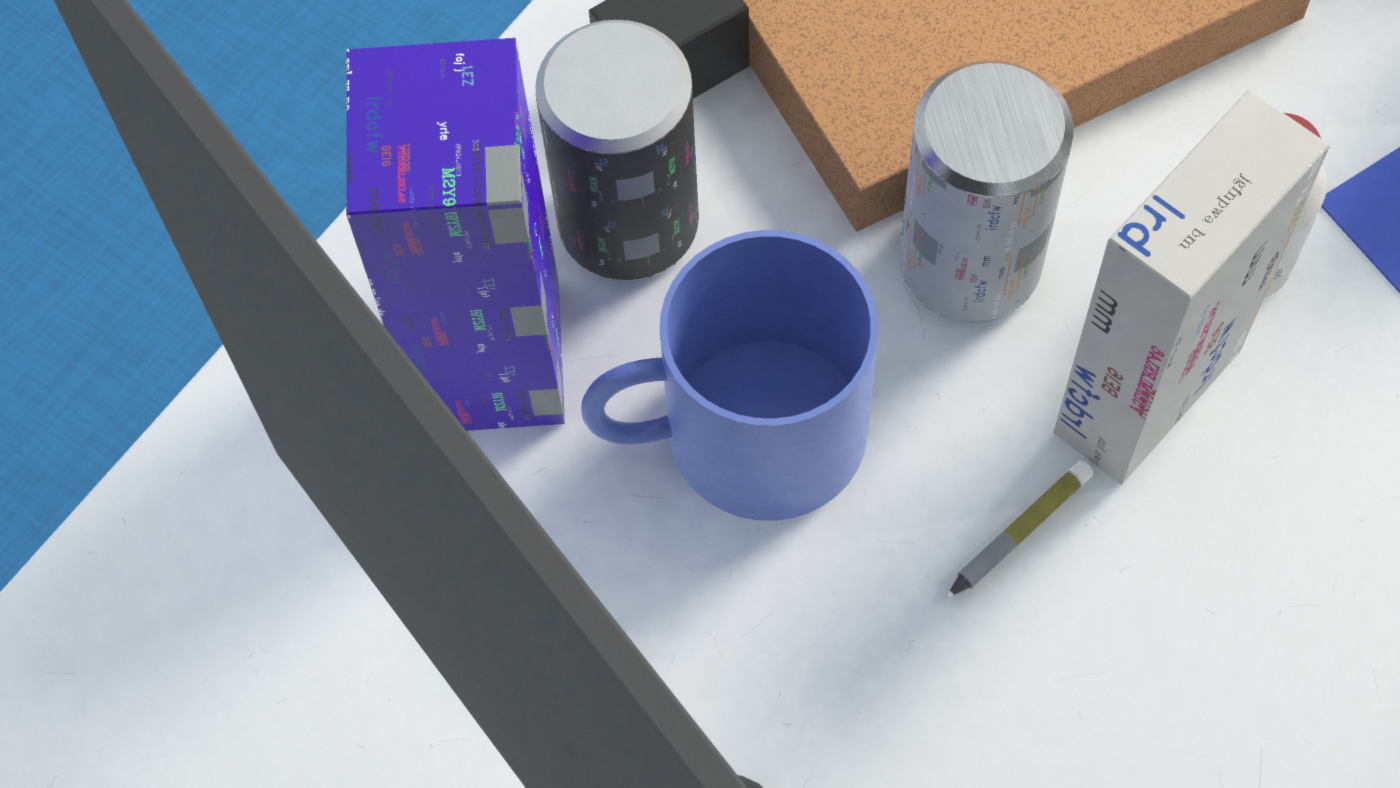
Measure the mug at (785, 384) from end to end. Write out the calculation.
True size ≈ 10.5 cm
Opposite edges: (661, 311), (867, 432)
Size in pixels = √((867 − 661)² + (432 − 311)²) = 239 px
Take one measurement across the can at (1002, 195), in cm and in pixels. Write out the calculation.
True size ≈ 6.4 cm
Opposite edges: (908, 176), (1057, 206)
Size in pixels = √((1057 − 908)² + (206 − 176)²) = 152 px
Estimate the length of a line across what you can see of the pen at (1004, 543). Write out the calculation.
True size ≈ 8.7 cm
Opposite edges: (947, 597), (1089, 465)
Size in pixels = √((1089 − 947)² + (597 − 465)²) = 194 px
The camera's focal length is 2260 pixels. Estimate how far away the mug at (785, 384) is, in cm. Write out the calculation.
Depth = focal length × true size ÷ size in pixels = 2260 × 10.5 ÷ 239 = 99.3 cm
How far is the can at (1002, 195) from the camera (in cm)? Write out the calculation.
Depth = focal length × true size ÷ size in pixels = 2260 × 6.4 ÷ 152 = 95.2 cm
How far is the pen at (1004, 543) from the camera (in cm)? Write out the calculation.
Depth = focal length × true size ÷ size in pixels = 2260 × 8.7 ÷ 194 = 101.4 cm
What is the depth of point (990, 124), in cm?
93.5
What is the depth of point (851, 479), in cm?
100.2
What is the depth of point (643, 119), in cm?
94.1
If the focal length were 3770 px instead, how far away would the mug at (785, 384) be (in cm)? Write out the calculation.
Depth = focal length × true size ÷ size in pixels = 3770 × 10.5 ÷ 239 = 165.6 cm
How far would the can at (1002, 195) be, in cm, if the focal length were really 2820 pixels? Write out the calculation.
Depth = focal length × true size ÷ size in pixels = 2820 × 6.4 ÷ 152 = 118.7 cm
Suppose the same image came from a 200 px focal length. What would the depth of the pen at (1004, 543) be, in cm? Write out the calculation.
Depth = focal length × true size ÷ size in pixels = 200 × 8.7 ÷ 194 = 9.0 cm
